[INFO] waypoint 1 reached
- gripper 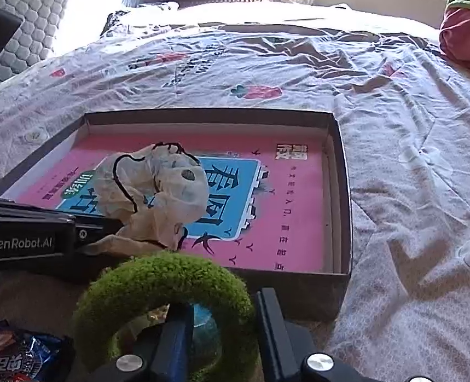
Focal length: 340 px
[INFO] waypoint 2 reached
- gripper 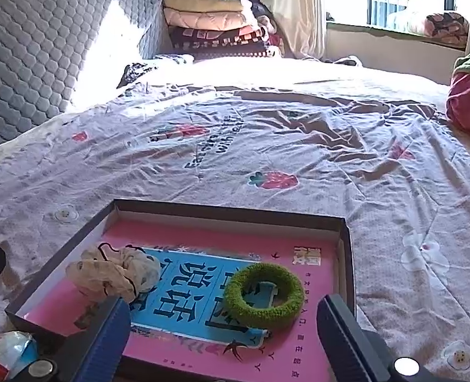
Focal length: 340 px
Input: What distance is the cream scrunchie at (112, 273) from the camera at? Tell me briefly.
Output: About 26.8 centimeters from the camera.
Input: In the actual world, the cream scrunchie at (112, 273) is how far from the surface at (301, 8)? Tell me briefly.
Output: Somewhere around 262.3 centimeters.
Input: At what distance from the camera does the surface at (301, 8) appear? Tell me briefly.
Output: The camera is 232.6 centimeters from the surface at (301, 8).
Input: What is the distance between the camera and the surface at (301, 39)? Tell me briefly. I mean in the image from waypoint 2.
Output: About 241.9 centimeters from the camera.
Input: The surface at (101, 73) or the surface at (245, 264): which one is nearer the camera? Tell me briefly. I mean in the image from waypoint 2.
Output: The surface at (245, 264) is closer to the camera.
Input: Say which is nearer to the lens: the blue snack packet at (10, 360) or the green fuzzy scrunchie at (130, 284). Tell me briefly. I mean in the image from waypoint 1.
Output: The closer one is the green fuzzy scrunchie.
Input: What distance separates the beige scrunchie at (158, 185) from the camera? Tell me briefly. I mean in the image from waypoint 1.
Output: Maybe 20.3 centimeters.
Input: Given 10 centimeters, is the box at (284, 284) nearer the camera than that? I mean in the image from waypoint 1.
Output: no
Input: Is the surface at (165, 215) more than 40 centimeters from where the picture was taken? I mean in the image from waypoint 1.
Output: no
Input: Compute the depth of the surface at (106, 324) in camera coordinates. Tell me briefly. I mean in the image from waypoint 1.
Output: 9.7 centimeters, roughly.
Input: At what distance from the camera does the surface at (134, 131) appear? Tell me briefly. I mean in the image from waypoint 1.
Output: Around 39.1 centimeters.
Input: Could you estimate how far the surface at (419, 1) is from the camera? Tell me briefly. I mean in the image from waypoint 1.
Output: I'd say 218.9 centimeters.
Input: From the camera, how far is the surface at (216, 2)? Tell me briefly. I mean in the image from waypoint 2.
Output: That's 175.1 centimeters.
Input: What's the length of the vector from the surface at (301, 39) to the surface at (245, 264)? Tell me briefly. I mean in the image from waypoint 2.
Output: Straight line: 247.9 centimeters.
